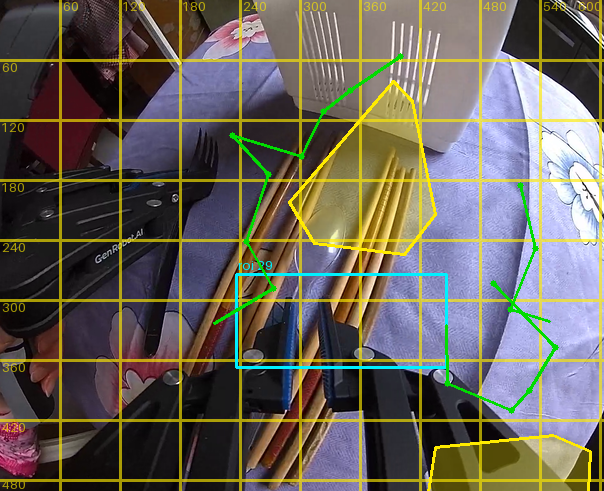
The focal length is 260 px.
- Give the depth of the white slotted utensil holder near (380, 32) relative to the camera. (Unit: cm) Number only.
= 9.3
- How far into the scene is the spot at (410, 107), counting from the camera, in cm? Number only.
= 13.7
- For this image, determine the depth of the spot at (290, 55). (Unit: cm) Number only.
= 13.7
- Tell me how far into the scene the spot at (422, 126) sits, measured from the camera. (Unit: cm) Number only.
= 14.8
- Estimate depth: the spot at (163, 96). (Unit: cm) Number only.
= 25.5
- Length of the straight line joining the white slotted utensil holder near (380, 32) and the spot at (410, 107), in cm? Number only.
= 5.7
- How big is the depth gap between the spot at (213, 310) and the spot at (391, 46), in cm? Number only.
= 6.1
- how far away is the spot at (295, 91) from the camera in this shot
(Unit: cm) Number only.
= 17.4
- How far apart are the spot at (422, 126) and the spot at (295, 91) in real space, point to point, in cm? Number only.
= 9.9
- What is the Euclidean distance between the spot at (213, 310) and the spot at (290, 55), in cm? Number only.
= 17.9
